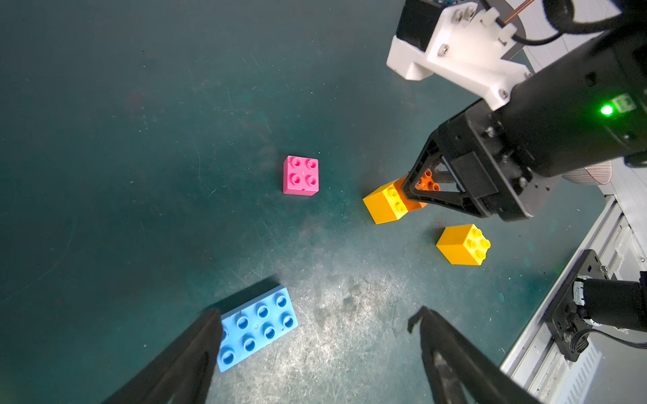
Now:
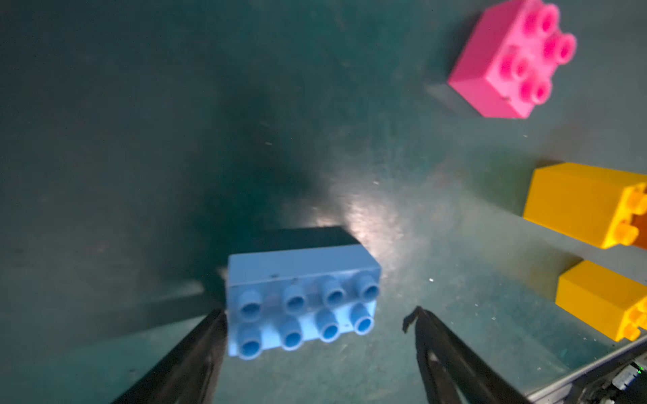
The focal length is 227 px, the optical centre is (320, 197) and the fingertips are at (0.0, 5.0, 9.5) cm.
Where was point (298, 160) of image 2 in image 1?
[227, 258]
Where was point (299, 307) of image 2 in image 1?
[247, 324]
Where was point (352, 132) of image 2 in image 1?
[248, 234]
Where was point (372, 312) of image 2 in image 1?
[293, 313]
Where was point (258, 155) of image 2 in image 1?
[207, 265]
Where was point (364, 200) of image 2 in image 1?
[270, 261]
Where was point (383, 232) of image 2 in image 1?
[290, 272]
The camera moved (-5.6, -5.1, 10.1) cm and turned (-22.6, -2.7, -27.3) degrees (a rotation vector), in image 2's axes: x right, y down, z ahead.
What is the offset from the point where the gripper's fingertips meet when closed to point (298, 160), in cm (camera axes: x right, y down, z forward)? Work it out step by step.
Same point in image 1: (227, 258)
Lens distortion: small
With the camera's turn undone = (227, 258) rotated by (22.6, 2.7, 27.3) degrees = (242, 123)
Disparity in x = 242 − 298 = -56 px
Pixels from centre = 242 − 320 = -78 px
Depth = (focal length × move right − pixels from centre × move ahead) / disparity = (227 × (-5.6) − (-78) × 10.1) / (-56) = (-1271.2 − (-787.8)) / (-56) = -483.4 / (-56) = 8.6 cm
Right of the camera = (x − centre x) × depth / focal length = (298 − 320) × 8.6 / 227 = -0.8 cm
Down from the camera = (y − centre y) × depth / focal length = (160 − 197) × 8.6 / 227 = -1.4 cm
Offset = (right, down, depth) − fingertips = (-0.8, -1.4, 8.6) − (0.0, 5.0, 9.5) = (-0.8, -6.4, -0.9) cm
Would closing now pinch that exact spot? no
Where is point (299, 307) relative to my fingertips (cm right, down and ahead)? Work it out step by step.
Same point in image 1: (247, 324)
Lens distortion: small
With the camera's turn undone = (247, 324) rotated by (22.6, 2.7, 27.3) degrees = (240, 187)
Disparity in y = 187 − 307 = -120 px
Pixels from centre = 187 − 197 = -10 px
Depth = (focal length × move down − pixels from centre × move ahead) / disparity = (227 × (-5.1) − (-10) × 10.1) / (-120) = (-1157.7 − (-101)) / (-120) = -1056.7 / (-120) = 8.8 cm
Right of the camera ≈ -0.8 cm
Down from the camera ≈ 4.0 cm
Offset = (right, down, depth) − fingertips = (-0.8, 4.0, 8.8) − (0.0, 5.0, 9.5) = (-0.8, -1.0, -0.7) cm
Would closing now pinch that exact spot? maybe
